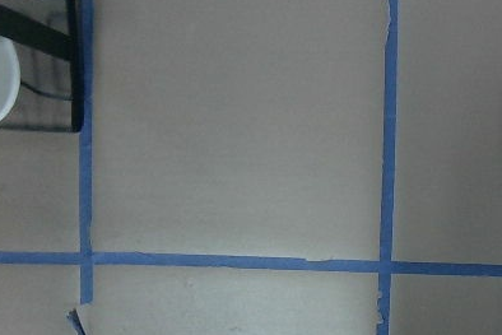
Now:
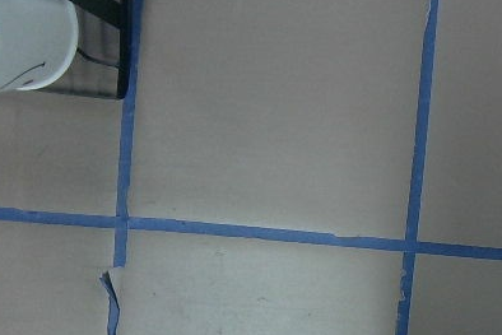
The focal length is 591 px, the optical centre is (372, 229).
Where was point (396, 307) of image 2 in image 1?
[375, 330]
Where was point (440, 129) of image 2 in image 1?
[408, 144]
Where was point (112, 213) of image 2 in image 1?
[76, 249]
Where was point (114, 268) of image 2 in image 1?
[81, 305]
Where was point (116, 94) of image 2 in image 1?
[71, 128]
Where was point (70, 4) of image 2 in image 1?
[8, 41]
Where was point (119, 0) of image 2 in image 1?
[66, 32]
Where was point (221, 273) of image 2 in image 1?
[191, 305]
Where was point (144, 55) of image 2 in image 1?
[99, 85]
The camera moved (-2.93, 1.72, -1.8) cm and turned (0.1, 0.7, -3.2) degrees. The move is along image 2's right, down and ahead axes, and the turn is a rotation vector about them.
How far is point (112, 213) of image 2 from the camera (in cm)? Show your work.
Same point in image 1: (76, 249)
Lens distortion: small
Corrected for the turn = (76, 249) rotated by (-0.1, -0.7, 3.2) degrees = (66, 233)
Disparity in x = 66 - 112 = -46 px
Pixels from centre = 66 - 372 = -306 px
Depth = (focal length · move right - pixels from centre · move ahead) / disparity = (591 · (-2.93) - (-306) · (-1.8)) / (-46) = (-1731.63 - 550.8) / (-46) = -2282.43 / (-46) = 49.6 cm
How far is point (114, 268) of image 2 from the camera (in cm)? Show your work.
Same point in image 1: (81, 305)
Lens distortion: small
Corrected for the turn = (81, 305) rotated by (-0.1, -0.7, 3.2) degrees = (68, 290)
Disparity in x = 68 - 114 = -46 px
Pixels from centre = 68 - 372 = -304 px
Depth = (focal length · move right - pixels from centre · move ahead) / disparity = (591 · (-2.93) - (-304) · (-1.8)) / (-46) = (-1731.63 - 547.2) / (-46) = -2278.83 / (-46) = 49.5 cm
